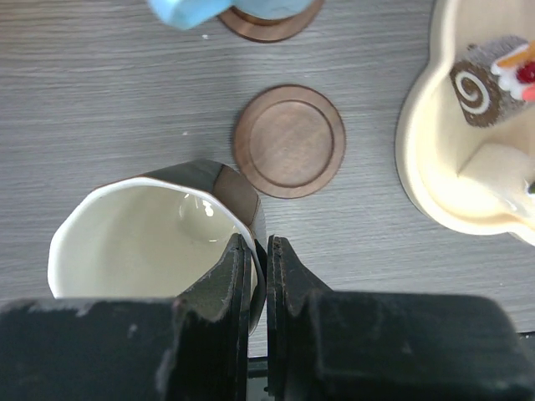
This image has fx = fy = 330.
Length of the straight line joining the pale blue mug located at x=182, y=14 and the brown coaster located at x=290, y=133? Roughly is fine. Approximately 5in.
the brown coaster located at x=290, y=133 broader than 2in
Answer yes or no. Yes.
I want to know how far the brown coaster located at x=290, y=133 is from the camera. Roughly is fine. Approximately 10in.
